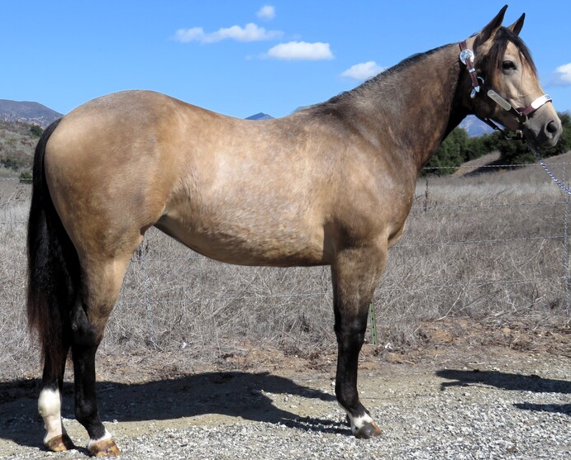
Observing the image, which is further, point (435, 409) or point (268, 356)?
point (268, 356)

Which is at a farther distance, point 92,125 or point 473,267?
point 473,267

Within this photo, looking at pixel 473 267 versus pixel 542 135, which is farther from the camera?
pixel 473 267

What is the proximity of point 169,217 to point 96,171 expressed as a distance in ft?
1.72

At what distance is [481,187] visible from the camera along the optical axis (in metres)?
17.1

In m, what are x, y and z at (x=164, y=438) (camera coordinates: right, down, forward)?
(-0.80, 1.38, 4.00)

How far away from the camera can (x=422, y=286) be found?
711 cm

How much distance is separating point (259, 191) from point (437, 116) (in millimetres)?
1424

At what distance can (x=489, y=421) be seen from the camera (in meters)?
4.18

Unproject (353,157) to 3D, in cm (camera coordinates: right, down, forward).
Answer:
(44, -47, 392)

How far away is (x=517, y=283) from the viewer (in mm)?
7403

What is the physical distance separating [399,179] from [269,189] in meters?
0.90

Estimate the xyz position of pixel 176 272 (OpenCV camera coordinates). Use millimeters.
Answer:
(-1286, 497, 7164)

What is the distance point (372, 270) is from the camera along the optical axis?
3.93 metres

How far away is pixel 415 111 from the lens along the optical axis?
4.19m

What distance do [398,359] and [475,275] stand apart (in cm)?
232

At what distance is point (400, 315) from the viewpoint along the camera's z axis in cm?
661

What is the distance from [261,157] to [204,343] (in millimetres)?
2814

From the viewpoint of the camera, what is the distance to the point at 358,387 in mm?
5019

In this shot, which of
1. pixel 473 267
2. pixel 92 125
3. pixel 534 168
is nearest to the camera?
pixel 92 125

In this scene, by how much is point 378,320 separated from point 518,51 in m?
3.42

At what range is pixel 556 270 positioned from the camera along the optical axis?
7720 mm

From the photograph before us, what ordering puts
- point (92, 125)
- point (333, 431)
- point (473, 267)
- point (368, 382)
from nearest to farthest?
point (92, 125), point (333, 431), point (368, 382), point (473, 267)
